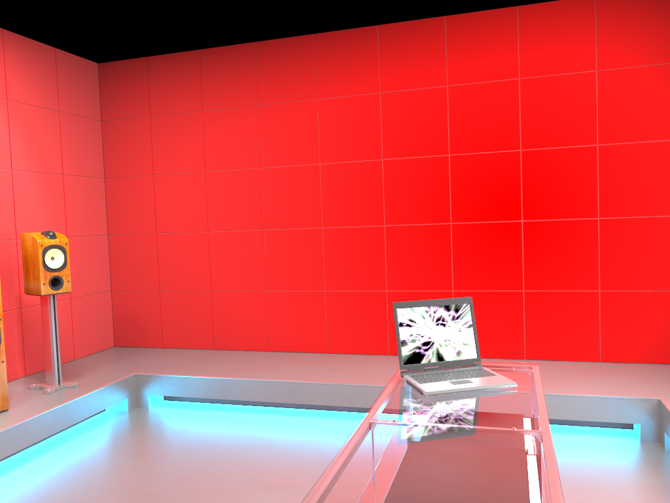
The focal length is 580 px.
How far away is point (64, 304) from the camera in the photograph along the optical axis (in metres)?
4.63

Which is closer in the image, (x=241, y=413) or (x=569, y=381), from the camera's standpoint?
(x=569, y=381)

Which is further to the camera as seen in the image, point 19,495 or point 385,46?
point 385,46

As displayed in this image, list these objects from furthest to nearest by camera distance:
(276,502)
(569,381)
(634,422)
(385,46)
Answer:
(385,46), (569,381), (634,422), (276,502)

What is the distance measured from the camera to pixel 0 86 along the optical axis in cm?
409

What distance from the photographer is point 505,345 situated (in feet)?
13.8

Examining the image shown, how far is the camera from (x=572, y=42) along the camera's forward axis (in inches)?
156

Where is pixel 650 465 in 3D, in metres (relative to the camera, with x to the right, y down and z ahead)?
(1.61, 1.09, 2.96)

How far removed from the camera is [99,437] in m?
3.65

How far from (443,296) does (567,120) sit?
150 centimetres

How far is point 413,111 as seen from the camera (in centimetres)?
430

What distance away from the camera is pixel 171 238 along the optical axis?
16.3ft

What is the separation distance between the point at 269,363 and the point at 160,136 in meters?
2.15

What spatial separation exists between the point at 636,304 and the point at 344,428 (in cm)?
215

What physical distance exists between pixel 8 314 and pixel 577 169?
411 centimetres

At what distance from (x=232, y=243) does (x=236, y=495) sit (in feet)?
7.83

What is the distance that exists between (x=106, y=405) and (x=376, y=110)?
112 inches

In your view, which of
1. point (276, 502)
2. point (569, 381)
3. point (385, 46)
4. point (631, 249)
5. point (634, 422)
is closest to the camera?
point (276, 502)

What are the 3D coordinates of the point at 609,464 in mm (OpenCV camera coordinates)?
(1414, 1093, 2988)

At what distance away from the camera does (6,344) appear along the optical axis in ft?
13.4

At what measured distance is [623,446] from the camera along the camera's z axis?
3206mm

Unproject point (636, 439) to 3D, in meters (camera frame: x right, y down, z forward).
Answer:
(1.71, 1.07, 3.29)

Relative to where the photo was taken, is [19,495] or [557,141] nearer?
[19,495]
